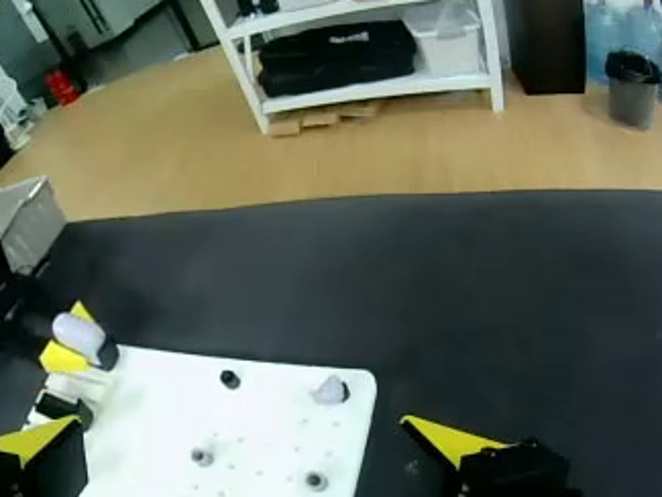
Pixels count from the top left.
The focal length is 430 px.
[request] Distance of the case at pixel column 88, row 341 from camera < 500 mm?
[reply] yes
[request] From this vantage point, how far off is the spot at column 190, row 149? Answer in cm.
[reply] ~221.6 cm
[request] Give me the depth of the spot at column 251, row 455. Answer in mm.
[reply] ~252 mm
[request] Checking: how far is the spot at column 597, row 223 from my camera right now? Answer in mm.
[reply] ~319 mm
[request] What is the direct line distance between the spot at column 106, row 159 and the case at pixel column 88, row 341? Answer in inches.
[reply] ~102.3 in
